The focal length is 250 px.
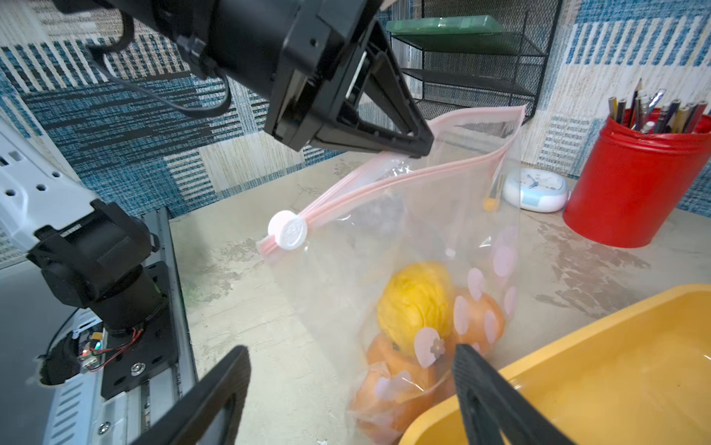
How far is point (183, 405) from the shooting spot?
0.218 feet

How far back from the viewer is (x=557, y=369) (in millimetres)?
204

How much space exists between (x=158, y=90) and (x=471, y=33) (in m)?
0.622

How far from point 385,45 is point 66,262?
33.5 centimetres

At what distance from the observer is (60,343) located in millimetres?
305

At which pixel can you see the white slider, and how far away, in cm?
(287, 230), 12.9 cm

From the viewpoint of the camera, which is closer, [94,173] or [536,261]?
[536,261]

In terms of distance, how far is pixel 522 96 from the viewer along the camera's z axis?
56.1cm

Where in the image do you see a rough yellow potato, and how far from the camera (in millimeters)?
(415, 304), 197 millimeters

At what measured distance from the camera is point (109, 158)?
50.2 centimetres

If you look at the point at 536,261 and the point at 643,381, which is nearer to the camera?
the point at 643,381

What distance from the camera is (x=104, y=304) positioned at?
0.928 feet

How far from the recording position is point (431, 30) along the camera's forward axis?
519 millimetres

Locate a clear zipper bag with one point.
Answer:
[431, 216]

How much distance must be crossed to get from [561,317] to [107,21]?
0.802 metres

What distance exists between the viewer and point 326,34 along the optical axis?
0.101 meters

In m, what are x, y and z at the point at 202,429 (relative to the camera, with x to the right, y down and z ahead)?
(-0.040, 0.053, 0.068)

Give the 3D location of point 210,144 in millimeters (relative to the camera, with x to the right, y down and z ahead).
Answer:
(-335, -169, 592)

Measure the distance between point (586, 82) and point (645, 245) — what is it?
12.02 inches

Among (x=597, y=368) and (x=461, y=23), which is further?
(x=461, y=23)
